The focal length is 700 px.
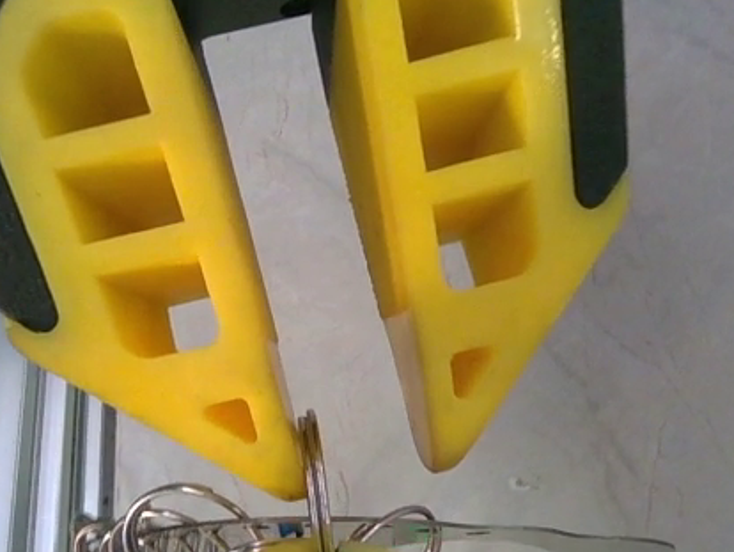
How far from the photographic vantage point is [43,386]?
291 mm

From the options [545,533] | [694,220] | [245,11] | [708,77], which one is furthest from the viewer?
[708,77]

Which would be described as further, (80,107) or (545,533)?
(545,533)

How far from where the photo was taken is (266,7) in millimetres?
115

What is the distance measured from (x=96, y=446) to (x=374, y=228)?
0.788 ft

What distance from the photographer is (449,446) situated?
0.082 metres

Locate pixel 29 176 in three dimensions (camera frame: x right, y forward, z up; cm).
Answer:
(-3.4, 6.7, 1.0)

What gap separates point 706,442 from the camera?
0.293 metres

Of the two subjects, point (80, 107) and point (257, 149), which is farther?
point (257, 149)

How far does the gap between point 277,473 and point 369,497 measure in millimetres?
206

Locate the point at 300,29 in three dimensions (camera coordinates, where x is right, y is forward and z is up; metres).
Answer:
(-0.038, 0.399, 0.138)

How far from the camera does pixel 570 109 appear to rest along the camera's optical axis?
0.076m

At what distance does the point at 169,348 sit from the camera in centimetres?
8.7

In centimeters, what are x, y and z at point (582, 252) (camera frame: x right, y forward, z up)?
(2.4, 7.9, 0.2)

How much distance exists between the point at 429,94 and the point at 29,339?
4.9cm

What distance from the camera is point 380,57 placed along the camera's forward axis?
71mm

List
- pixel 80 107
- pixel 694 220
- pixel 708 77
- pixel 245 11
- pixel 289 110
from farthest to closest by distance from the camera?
pixel 708 77, pixel 289 110, pixel 694 220, pixel 245 11, pixel 80 107

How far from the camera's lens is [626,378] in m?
0.305

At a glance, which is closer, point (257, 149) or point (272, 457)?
point (272, 457)

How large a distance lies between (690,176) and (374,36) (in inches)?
13.03

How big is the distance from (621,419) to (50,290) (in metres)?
0.271

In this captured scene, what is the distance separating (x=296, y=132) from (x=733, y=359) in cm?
23.0

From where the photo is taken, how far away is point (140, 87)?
0.075 metres
